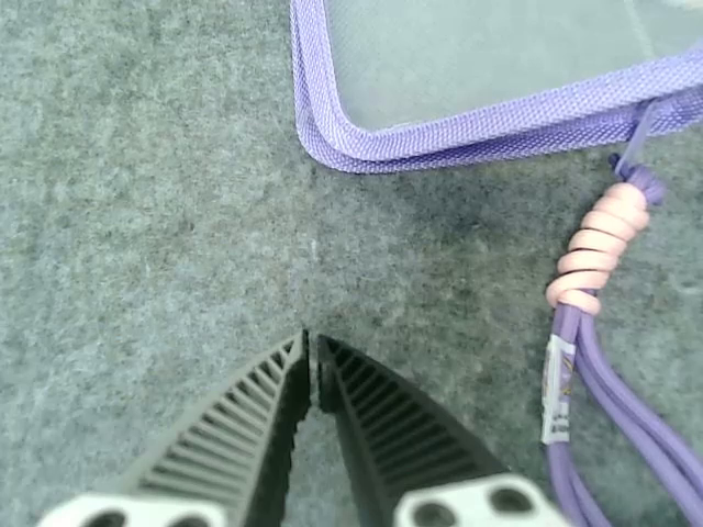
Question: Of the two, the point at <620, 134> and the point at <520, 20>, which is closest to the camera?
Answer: point at <620, 134>

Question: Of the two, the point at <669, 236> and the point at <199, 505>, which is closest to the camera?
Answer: point at <199, 505>

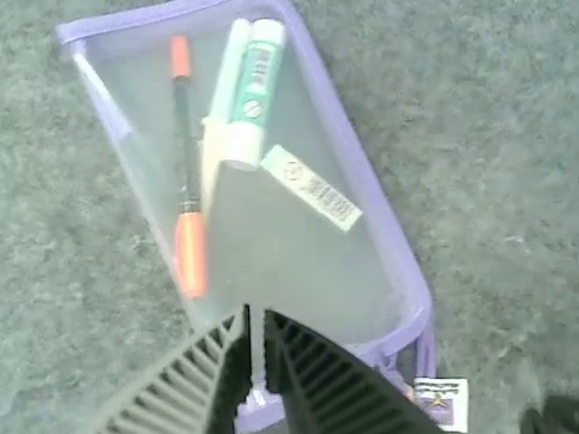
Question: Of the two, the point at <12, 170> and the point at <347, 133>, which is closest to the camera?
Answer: point at <12, 170>

